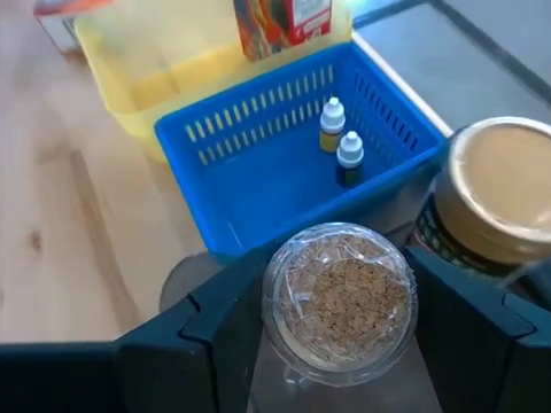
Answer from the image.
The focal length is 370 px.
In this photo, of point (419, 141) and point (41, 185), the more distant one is point (41, 185).
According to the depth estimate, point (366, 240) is 9 cm from the camera.
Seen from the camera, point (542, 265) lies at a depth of 21 cm.
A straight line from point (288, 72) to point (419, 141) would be 10 cm long.
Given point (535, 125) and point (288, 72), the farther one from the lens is point (288, 72).
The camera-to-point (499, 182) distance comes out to 14 cm.
